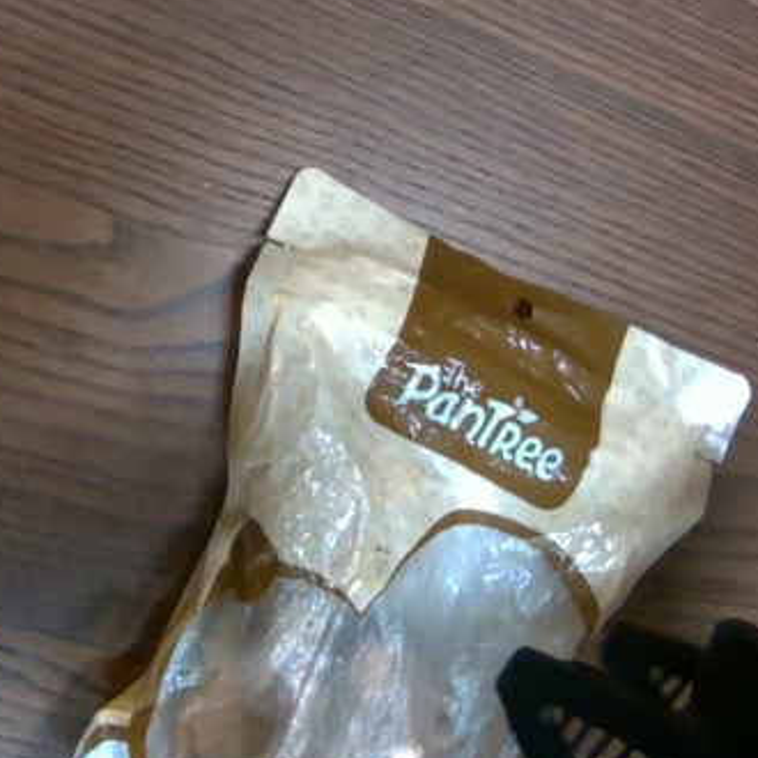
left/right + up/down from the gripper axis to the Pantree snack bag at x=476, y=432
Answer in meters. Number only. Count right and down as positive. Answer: (0.051, 0.029)
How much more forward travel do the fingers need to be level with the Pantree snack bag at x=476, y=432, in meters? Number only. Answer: 0.114
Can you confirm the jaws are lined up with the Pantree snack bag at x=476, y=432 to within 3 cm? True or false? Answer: false
